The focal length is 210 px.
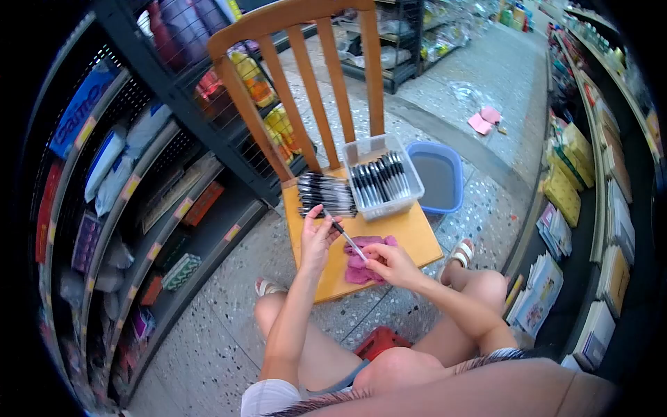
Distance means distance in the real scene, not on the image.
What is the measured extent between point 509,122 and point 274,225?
158.4 cm

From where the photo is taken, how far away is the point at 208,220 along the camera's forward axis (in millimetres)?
935

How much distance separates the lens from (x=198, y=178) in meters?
0.634

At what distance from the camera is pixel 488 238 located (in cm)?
85.2

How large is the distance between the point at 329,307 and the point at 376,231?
1.540 ft

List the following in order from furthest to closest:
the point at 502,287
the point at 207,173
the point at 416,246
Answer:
the point at 207,173 → the point at 416,246 → the point at 502,287

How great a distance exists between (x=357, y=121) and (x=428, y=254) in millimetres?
947

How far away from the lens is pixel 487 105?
1092 millimetres

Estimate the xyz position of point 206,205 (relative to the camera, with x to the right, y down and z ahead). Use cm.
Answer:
(-65.9, -2.9, 87.7)

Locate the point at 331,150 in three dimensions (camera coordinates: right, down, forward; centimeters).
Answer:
(-3.2, -16.0, 54.4)

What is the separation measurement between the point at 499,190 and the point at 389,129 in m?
0.701

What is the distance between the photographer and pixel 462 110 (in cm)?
111.7

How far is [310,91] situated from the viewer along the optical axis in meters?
0.413

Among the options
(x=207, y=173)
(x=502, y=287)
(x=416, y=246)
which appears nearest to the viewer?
(x=502, y=287)

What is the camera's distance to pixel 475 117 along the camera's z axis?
106.8 centimetres

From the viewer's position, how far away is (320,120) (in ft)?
1.546

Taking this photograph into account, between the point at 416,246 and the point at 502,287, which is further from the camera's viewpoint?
the point at 416,246

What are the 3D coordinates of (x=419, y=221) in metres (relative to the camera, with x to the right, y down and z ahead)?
(0.199, 0.026, 0.540)

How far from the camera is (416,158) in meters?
0.996

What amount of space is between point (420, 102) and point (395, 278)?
1.218m

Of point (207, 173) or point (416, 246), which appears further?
point (207, 173)

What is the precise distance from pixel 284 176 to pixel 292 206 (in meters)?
0.103

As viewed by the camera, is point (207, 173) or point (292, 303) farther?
point (207, 173)
